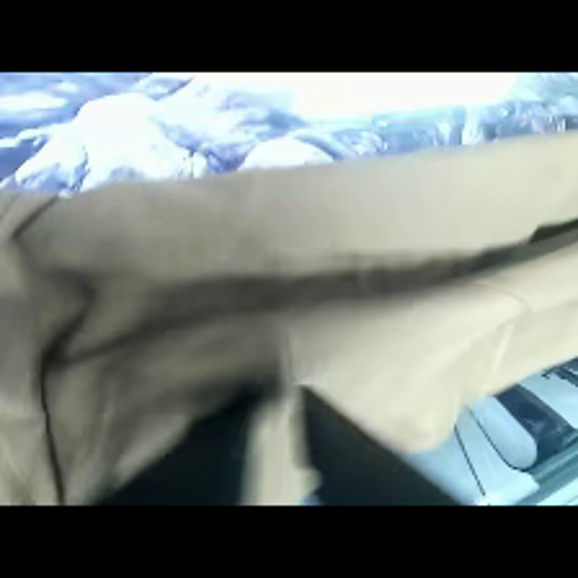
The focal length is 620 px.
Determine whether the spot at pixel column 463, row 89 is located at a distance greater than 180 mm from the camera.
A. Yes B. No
A. Yes

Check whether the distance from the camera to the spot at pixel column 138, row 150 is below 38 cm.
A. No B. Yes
B. Yes

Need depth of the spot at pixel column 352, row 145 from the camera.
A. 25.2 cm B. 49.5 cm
A. 25.2 cm

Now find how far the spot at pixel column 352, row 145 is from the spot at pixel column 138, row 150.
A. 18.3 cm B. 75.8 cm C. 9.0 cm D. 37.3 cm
C. 9.0 cm

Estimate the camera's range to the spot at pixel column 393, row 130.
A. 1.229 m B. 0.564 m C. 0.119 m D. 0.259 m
D. 0.259 m

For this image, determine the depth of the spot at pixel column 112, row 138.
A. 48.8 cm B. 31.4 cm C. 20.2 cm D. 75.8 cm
C. 20.2 cm

